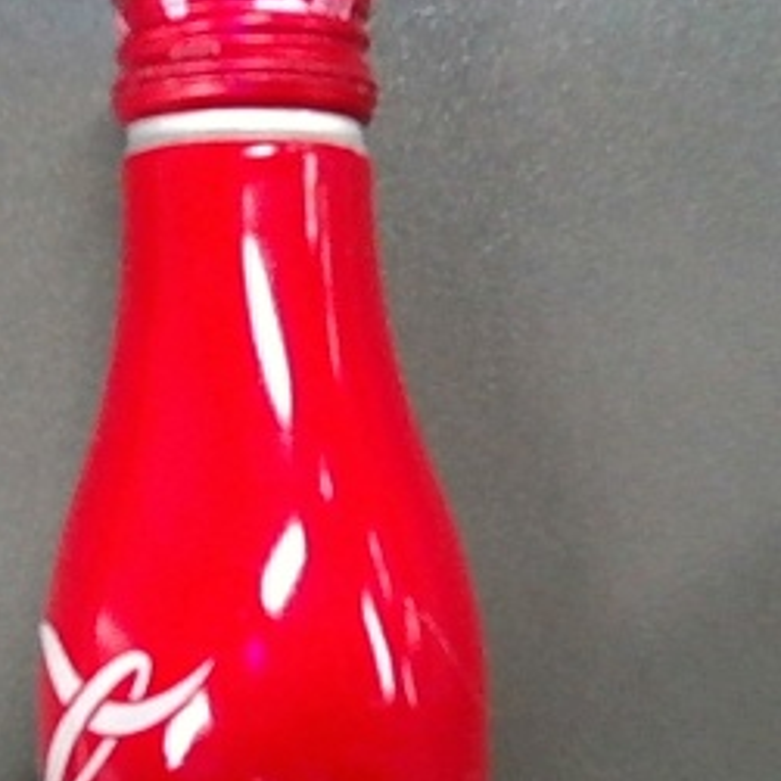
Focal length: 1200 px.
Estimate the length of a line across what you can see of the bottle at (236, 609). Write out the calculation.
Actual size ≈ 4.6 cm
Edge pixels: (48, 609), (474, 609)
Size in pixels = 474 - 48 = 426 px
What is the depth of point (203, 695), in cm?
11.7
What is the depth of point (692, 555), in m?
0.168
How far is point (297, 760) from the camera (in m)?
0.117
